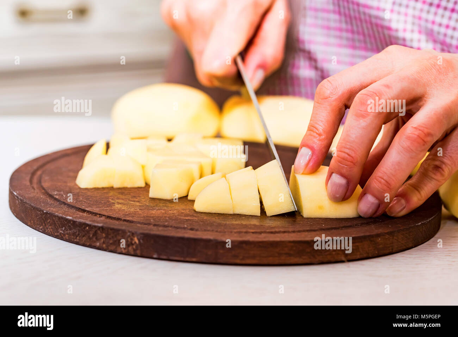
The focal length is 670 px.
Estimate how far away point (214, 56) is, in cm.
61.4
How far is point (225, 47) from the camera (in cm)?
61.4
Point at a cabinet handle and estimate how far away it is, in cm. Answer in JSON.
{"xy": [50, 14], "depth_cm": 108.2}
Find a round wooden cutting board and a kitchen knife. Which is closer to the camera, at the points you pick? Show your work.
Round wooden cutting board: pixel (195, 229), depth ≈ 41.6 cm
Kitchen knife: pixel (262, 122), depth ≈ 49.3 cm
Depths: 41.6 < 49.3
Closer to the camera: round wooden cutting board
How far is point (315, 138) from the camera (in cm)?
43.9
